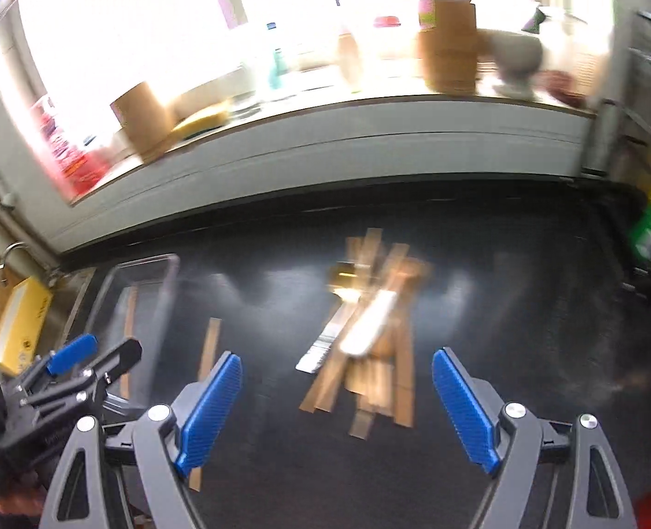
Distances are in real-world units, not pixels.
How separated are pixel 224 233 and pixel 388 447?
0.440 m

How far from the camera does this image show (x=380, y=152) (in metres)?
0.399

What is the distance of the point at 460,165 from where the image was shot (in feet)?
1.297

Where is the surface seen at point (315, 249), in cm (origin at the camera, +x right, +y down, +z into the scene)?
(-1.6, -2.3, 42.5)

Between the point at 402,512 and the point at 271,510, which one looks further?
the point at 271,510

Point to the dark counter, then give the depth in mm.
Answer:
(521, 347), 263 mm

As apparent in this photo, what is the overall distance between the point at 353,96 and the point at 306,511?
510 millimetres

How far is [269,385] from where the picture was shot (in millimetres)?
311

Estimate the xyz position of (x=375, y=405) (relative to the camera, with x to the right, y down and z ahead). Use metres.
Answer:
(0.052, 0.148, 0.269)

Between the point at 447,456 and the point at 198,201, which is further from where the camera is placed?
the point at 198,201

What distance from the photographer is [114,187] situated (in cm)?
47.1

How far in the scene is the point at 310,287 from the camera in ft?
1.263

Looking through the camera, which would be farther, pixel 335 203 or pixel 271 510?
pixel 335 203

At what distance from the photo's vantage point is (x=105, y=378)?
4.93 inches

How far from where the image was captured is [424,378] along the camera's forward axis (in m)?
0.276

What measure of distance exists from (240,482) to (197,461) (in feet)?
0.860

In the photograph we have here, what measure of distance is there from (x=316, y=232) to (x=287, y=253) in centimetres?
5.5

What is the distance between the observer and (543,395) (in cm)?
22.1
